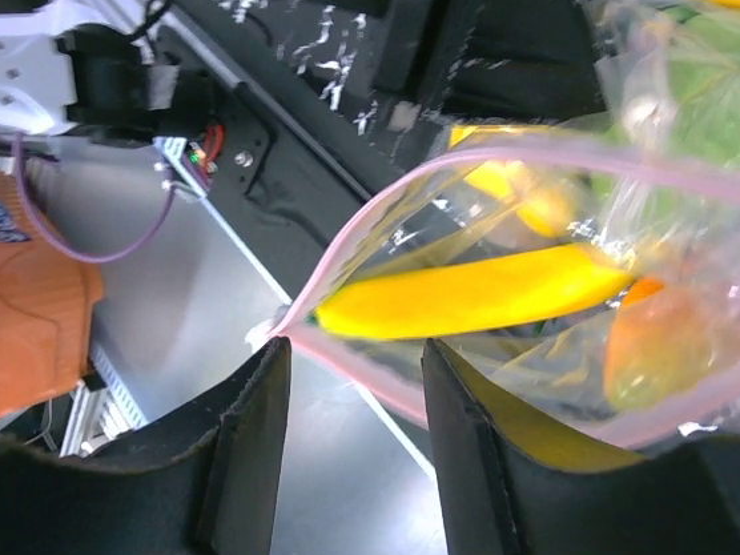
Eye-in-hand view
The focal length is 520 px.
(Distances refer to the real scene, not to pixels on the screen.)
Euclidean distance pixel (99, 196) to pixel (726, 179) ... 68.4 centimetres
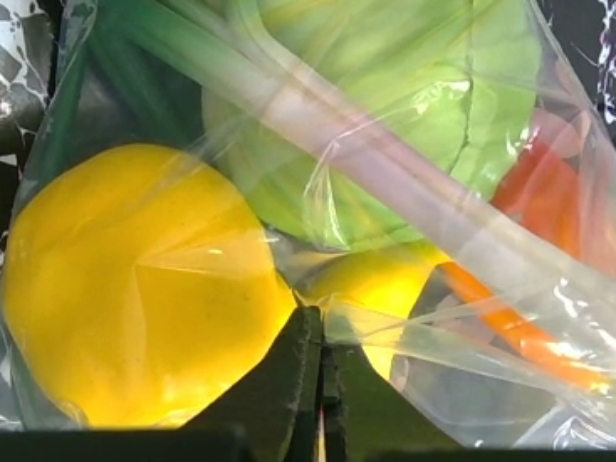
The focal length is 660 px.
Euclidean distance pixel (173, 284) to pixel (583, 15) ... 28.0 centimetres
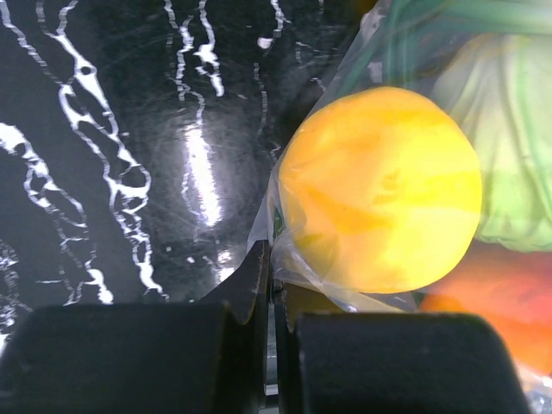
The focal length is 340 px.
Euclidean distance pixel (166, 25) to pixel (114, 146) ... 7.2 centimetres
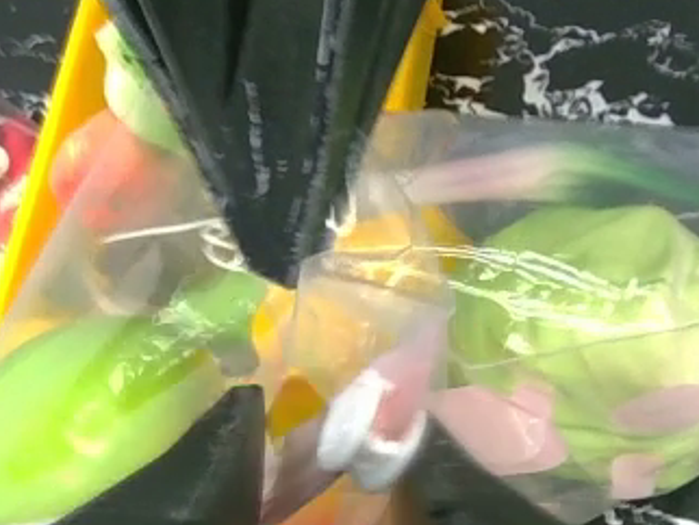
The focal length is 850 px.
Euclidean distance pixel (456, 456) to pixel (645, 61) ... 40.1 centimetres
